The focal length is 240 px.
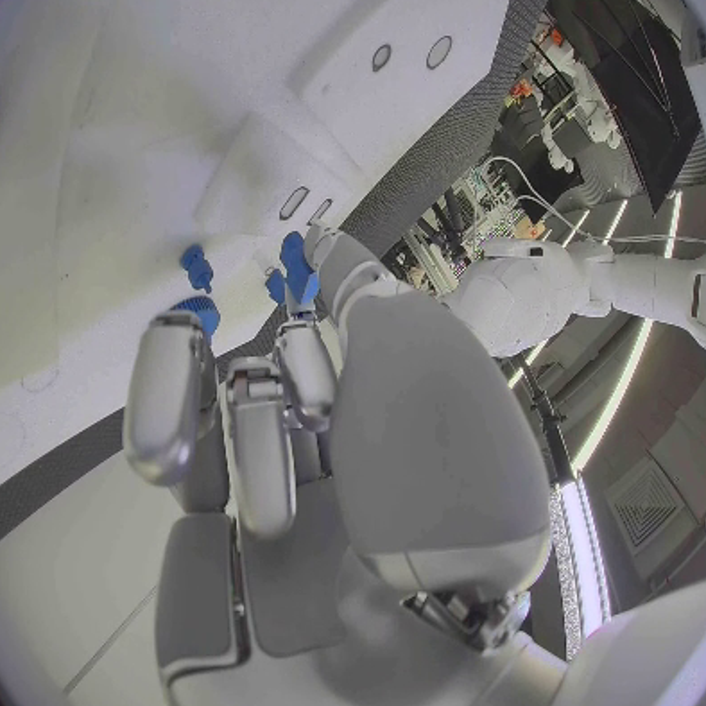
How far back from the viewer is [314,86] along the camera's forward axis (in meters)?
0.08

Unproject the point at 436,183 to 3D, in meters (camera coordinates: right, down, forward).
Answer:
(0.159, -0.259, 0.401)

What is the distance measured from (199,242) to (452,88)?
8.46 inches

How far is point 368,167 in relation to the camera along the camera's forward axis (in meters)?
0.18

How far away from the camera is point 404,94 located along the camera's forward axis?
0.12 metres

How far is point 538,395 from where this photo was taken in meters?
0.57

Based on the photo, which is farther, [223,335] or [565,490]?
[565,490]

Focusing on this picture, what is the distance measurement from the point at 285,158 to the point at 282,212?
37 mm

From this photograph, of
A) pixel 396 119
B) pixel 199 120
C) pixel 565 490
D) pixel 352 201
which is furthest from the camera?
pixel 565 490

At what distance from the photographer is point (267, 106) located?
0.08 metres

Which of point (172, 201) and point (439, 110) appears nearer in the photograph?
point (172, 201)

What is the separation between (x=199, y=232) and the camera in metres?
0.11

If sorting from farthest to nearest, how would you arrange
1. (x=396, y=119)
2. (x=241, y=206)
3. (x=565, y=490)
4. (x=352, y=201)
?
(x=565, y=490) → (x=352, y=201) → (x=396, y=119) → (x=241, y=206)

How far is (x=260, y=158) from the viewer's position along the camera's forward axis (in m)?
0.10

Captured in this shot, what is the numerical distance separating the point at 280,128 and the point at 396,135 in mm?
117

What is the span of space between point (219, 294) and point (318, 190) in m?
0.10

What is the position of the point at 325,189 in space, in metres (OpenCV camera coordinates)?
(-0.021, -0.095, 0.160)

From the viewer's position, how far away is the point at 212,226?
0.11 metres

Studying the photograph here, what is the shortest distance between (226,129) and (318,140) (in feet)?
0.19

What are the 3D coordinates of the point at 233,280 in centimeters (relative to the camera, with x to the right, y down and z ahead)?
(-9.5, -4.5, 17.5)

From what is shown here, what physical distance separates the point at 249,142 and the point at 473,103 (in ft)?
0.94

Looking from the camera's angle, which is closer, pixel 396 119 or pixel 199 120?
pixel 199 120

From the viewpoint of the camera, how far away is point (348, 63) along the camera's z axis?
0.258 ft
